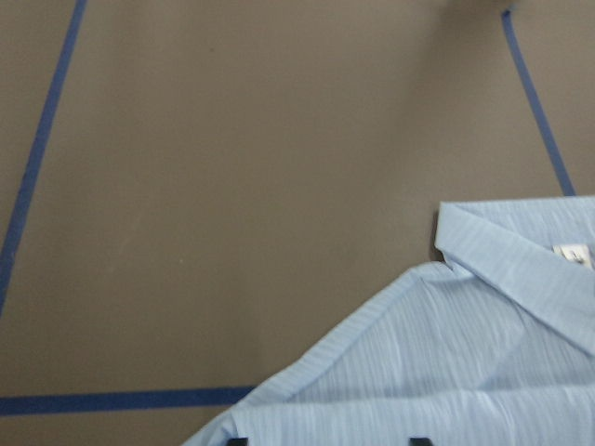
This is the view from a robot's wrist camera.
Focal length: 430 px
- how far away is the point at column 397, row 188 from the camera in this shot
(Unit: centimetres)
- 32.0 centimetres, roughly.
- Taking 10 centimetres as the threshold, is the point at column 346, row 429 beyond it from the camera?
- Yes.
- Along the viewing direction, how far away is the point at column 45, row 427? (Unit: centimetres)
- Its depth is about 23.4 centimetres.
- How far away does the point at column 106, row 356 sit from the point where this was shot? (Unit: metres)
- I'd estimate 0.252 metres.
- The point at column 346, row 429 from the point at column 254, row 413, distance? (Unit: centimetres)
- About 5.2 centimetres.
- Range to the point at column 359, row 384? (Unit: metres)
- Around 0.256 metres.
